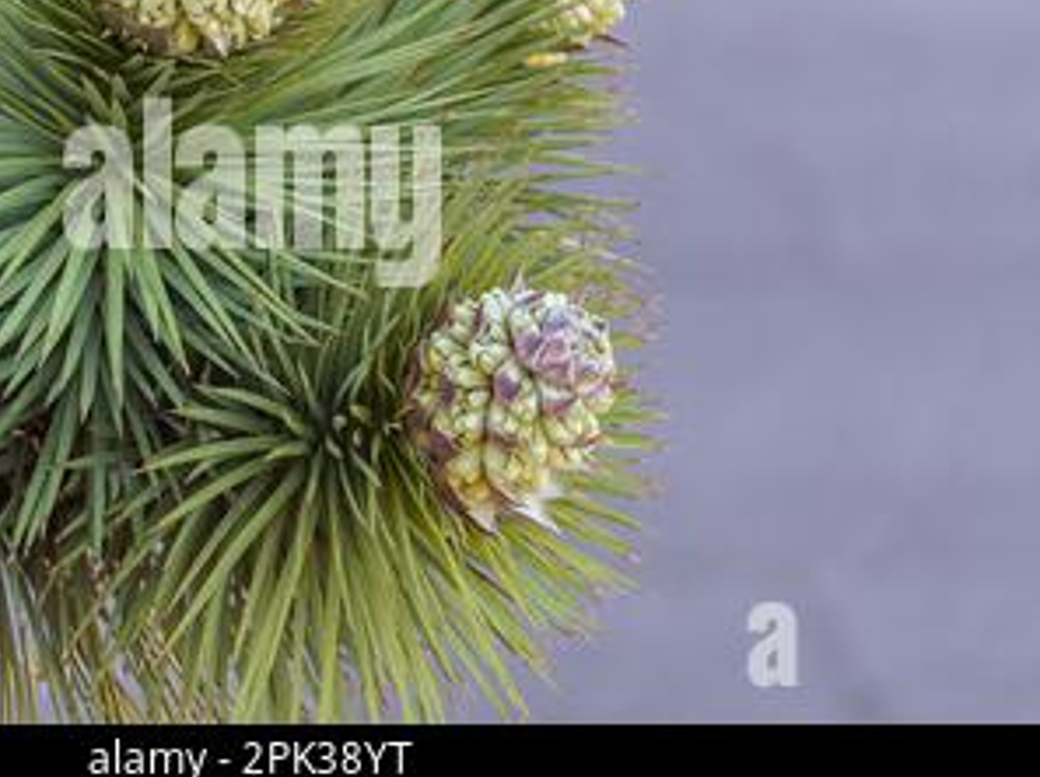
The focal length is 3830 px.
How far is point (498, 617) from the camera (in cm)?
189.4
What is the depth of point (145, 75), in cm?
186.0
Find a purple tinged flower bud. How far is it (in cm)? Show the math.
Pixel: (509, 400)
Edges: (470, 519), (548, 295)
Apparent span = sqrt((548 - 470)^2 + (519 - 295)^2) = 237 px
Actual span ≈ 11.0 cm
Distance from the camera = focal length * actual span / apparent span = 3830 * 11.0 / 237 = 177.8 cm
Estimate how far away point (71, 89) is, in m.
1.869
